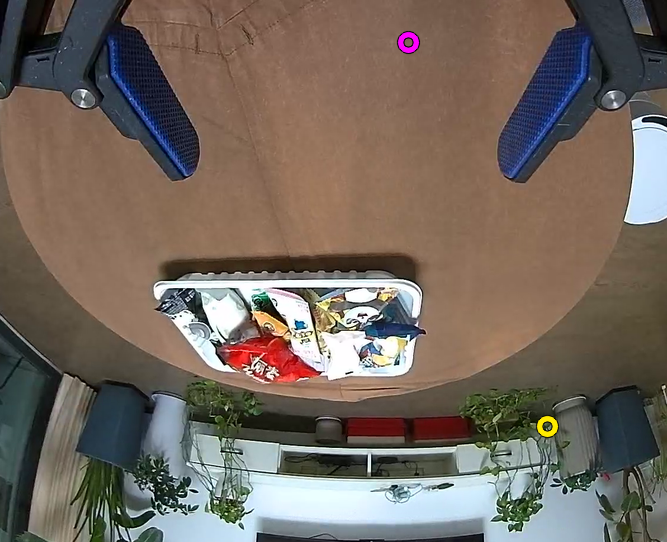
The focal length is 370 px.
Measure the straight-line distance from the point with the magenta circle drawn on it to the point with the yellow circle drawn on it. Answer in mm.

~2425mm

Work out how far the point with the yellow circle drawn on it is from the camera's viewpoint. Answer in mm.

~1898mm

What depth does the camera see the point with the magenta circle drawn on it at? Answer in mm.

~215mm

